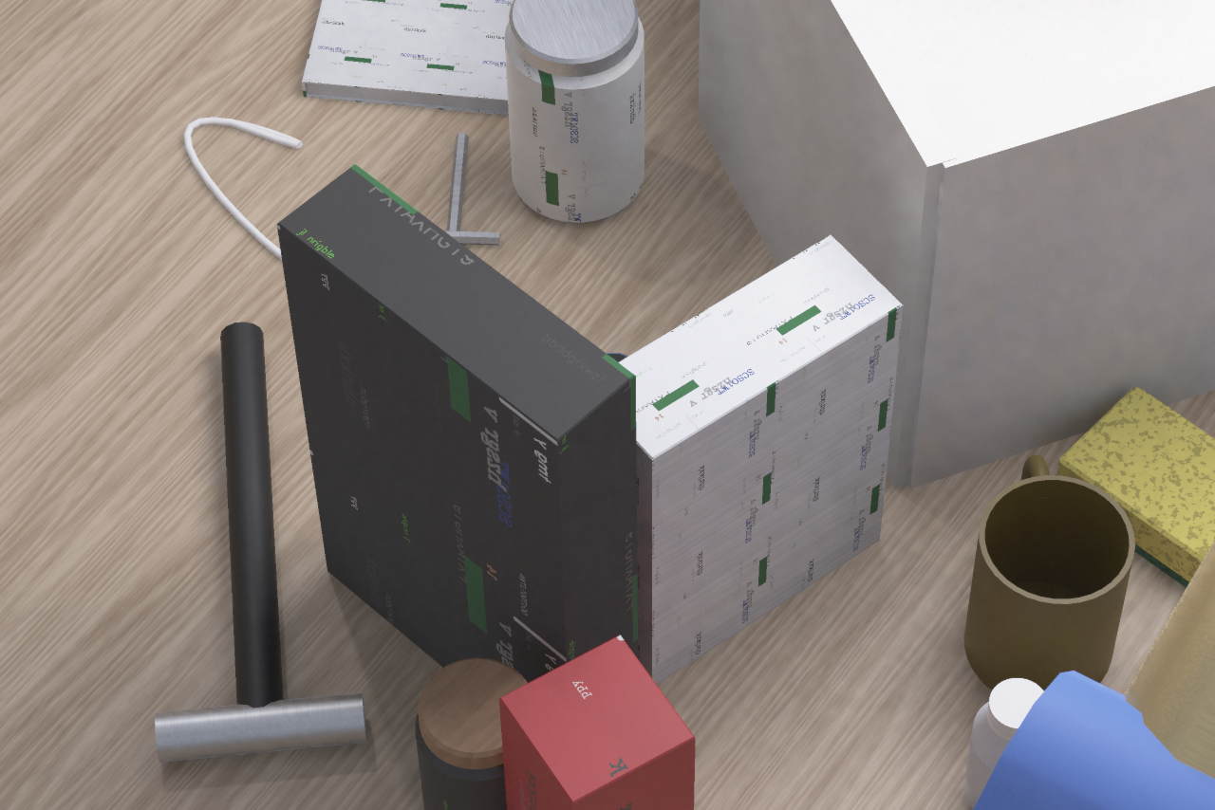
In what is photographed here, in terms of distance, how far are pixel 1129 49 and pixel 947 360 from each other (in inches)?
7.86

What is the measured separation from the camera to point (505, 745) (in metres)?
1.577

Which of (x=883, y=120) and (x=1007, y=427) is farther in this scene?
(x=1007, y=427)

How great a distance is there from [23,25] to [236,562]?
0.456m

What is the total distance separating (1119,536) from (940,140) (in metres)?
0.243

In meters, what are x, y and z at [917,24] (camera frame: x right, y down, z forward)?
(0.159, -0.196, 1.677)

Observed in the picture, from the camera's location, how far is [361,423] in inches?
64.87

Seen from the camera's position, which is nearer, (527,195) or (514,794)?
(514,794)

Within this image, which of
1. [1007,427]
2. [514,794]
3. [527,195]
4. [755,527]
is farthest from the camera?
[527,195]

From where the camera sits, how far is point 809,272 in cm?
166.3

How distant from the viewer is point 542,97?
1871 millimetres

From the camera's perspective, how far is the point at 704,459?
1629 mm

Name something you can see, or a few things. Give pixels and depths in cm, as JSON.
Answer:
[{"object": "hex key", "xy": [458, 200], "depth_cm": 196.4}]

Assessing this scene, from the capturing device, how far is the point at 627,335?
6.269 ft

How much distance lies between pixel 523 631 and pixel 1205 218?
42.8 centimetres

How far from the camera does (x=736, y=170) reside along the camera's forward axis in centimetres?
196.1

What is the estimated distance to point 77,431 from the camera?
6.149 ft

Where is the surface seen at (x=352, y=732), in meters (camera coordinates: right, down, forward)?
(-0.135, 0.174, 1.731)
